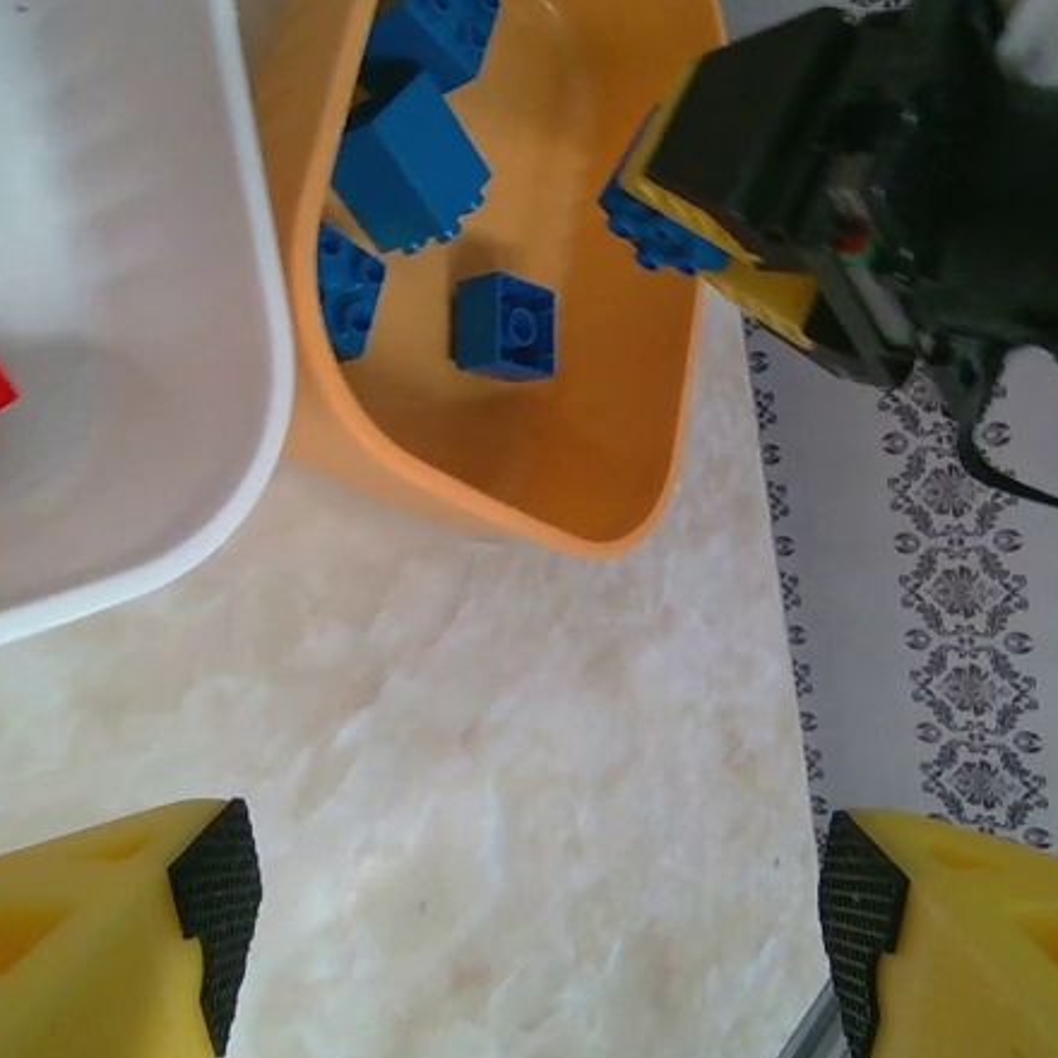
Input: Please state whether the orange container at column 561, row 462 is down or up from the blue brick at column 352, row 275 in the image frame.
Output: down
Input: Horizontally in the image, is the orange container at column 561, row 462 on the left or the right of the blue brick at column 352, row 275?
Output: right
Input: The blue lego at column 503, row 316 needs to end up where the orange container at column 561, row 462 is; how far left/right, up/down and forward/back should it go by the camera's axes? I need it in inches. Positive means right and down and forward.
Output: 0.8, 2.0, 0.8
